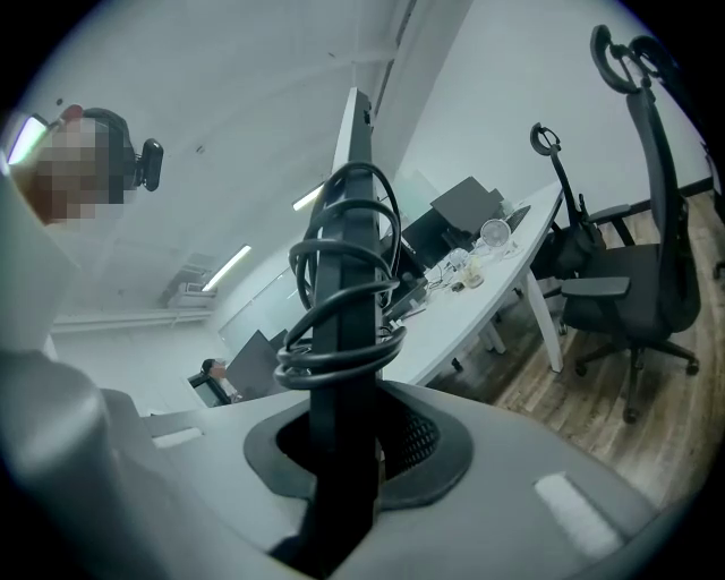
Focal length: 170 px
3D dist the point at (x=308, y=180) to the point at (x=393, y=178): 188 centimetres
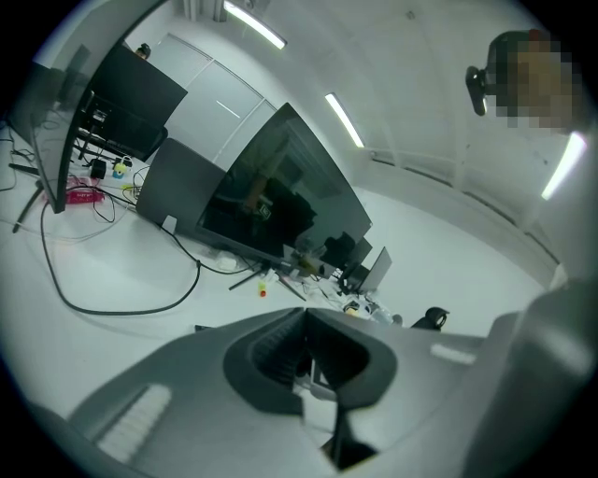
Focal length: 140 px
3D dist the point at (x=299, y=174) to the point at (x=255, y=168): 12 centimetres
